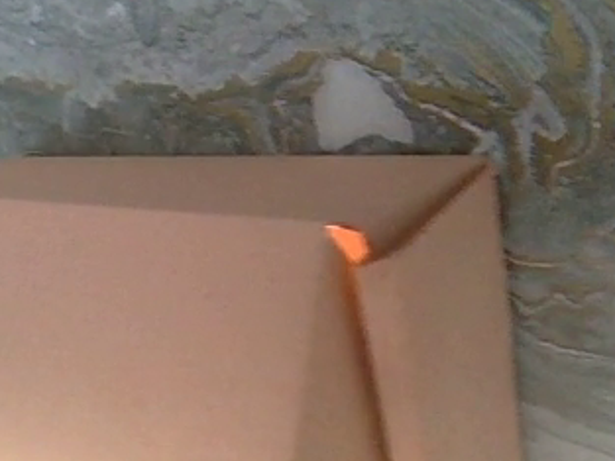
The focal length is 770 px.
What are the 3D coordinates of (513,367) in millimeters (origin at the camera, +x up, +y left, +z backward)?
(-26, -39, -148)

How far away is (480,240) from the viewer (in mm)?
131

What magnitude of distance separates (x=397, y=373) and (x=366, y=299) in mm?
13

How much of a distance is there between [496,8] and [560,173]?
29 millimetres

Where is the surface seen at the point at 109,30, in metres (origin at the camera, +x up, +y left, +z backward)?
(0.047, 0.047, -0.179)

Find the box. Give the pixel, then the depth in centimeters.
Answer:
(116, 336), 13.6 centimeters

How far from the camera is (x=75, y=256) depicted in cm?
14.5

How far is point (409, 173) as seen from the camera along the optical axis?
0.131m

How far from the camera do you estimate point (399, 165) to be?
13.6cm

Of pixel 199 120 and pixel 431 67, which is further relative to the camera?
pixel 199 120

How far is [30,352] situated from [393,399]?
0.251ft

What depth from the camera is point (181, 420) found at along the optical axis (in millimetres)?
125

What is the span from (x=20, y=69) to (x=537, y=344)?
151mm

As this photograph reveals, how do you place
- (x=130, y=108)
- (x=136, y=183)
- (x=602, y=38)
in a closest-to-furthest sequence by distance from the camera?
(x=602, y=38), (x=136, y=183), (x=130, y=108)

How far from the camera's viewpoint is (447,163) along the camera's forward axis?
0.132 metres

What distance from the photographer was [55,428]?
0.143 meters

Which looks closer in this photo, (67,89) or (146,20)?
(146,20)

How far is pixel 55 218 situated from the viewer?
150 millimetres
